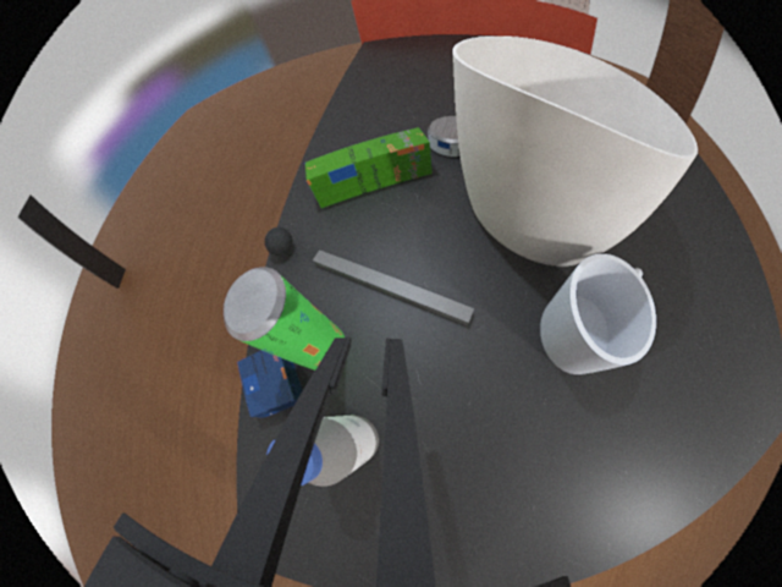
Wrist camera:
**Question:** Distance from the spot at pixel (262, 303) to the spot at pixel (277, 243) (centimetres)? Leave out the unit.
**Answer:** 18.1

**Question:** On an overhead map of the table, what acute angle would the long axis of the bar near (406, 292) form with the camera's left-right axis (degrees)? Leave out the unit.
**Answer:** 27

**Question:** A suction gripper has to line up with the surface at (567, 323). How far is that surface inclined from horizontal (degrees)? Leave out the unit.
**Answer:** 88

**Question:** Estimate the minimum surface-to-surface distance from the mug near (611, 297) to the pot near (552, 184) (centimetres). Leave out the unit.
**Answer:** 1.5

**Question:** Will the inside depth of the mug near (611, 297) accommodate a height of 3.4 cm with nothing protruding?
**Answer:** Yep

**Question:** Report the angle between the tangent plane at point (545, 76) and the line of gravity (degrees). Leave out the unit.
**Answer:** 2

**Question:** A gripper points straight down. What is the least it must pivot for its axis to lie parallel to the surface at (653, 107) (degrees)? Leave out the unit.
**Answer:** 0

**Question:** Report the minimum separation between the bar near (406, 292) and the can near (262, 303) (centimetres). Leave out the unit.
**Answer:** 5.7

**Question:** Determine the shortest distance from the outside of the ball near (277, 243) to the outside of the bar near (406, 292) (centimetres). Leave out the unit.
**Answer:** 4.2

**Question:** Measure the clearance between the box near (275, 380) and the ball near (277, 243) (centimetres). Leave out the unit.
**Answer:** 12.1

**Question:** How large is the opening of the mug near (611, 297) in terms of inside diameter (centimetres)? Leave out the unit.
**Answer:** 9.0

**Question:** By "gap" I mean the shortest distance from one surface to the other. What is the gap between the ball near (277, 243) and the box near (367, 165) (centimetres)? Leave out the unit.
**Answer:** 6.0

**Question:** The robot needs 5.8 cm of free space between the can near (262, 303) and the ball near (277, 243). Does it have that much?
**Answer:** Yep

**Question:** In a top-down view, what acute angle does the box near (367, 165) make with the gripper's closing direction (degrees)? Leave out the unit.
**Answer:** 17

